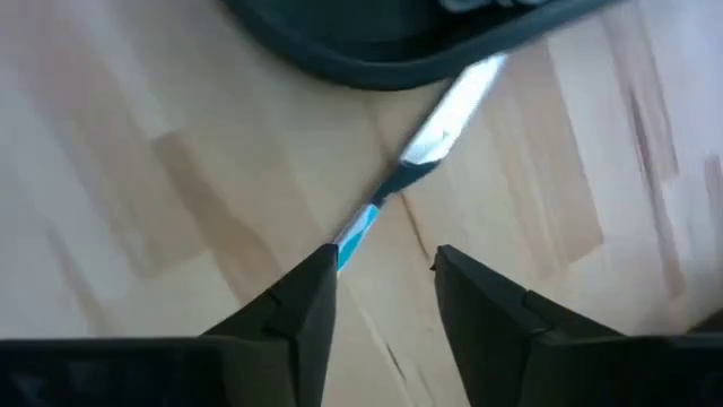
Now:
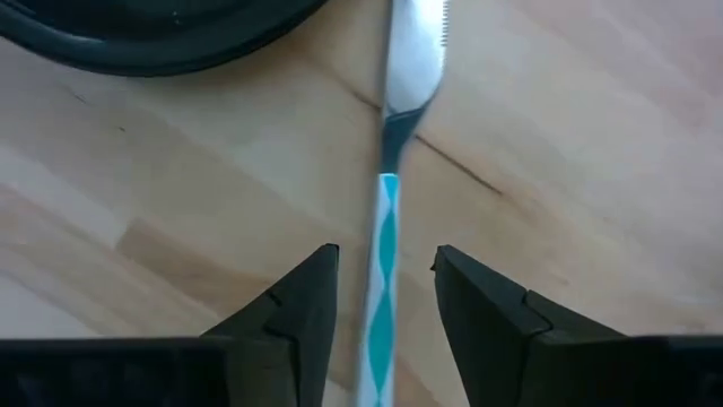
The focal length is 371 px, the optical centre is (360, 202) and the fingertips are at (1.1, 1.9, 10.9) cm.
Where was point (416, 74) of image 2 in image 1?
[429, 147]
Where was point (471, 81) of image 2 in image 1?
[450, 179]
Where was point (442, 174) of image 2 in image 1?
[399, 226]
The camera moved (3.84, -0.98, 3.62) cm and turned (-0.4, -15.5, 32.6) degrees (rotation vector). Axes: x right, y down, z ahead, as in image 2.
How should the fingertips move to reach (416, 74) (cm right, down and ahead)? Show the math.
In image 1: (429, 147)
Lens distortion: small
Without the rotation = (429, 147) rotated by (0.4, 15.5, -32.6) degrees = (489, 80)
Parallax in x = 489 − 416 = 73 px
Pixels from centre = 489 − 360 = 129 px
Depth = (focal length × move right − pixels from centre × move ahead) ÷ parallax = (371 × 3.84 − 129 × 3.62) ÷ 73 = (1424.64 − 466.98) ÷ 73 = 957.66 ÷ 73 = 13.1 cm
Right of the camera = (x − centre x) × depth ÷ focal length = (416 − 360) × 13.1 ÷ 371 = 2.0 cm
Down from the camera = (y − centre y) × depth ÷ focal length = (74 − 202) × 13.1 ÷ 371 = -4.5 cm
Offset = (right, down, depth) − fingertips = (2.0, -4.5, 13.1) − (1.1, 1.9, 10.9) = (0.9, -6.4, 2.2) cm
Would the fingertips close on that exact spot? no
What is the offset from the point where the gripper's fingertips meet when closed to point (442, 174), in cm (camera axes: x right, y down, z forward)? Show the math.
In image 1: (399, 226)
Lens distortion: small
Without the rotation = (399, 226) rotated by (0.4, 15.5, -32.6) degrees = (507, 169)
Parallax in x = 507 − 442 = 65 px
Pixels from centre = 507 − 360 = 147 px
Depth = (focal length × move right − pixels from centre × move ahead) ÷ parallax = (371 × 3.84 − 147 × 3.62) ÷ 65 = (1424.64 − 532.14) ÷ 65 = 892.5 ÷ 65 = 13.7 cm
Right of the camera = (x − centre x) × depth ÷ focal length = (442 − 360) × 13.7 ÷ 371 = 3.0 cm
Down from the camera = (y − centre y) × depth ÷ focal length = (174 − 202) × 13.7 ÷ 371 = -1.0 cm
Offset = (right, down, depth) − fingertips = (3.0, -1.0, 13.7) − (1.1, 1.9, 10.9) = (1.9, -2.9, 2.8) cm
Would the fingertips close on that exact spot? no
